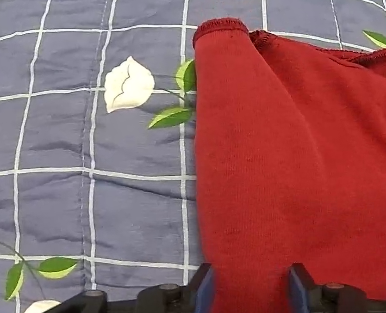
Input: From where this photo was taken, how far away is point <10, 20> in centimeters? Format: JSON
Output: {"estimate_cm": 30.1}
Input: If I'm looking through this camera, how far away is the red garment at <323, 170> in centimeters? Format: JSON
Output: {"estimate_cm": 19.9}
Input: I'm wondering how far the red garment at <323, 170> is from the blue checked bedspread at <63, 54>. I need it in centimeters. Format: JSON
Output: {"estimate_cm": 23.8}
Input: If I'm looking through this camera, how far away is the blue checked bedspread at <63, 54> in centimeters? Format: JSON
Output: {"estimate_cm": 28.6}
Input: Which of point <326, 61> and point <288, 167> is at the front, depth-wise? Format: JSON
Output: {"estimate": "point <288, 167>"}
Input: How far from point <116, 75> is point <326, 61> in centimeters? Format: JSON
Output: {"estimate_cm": 16.7}
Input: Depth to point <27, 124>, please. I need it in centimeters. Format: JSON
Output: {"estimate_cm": 27.0}
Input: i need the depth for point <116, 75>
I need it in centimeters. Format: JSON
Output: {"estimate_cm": 27.6}
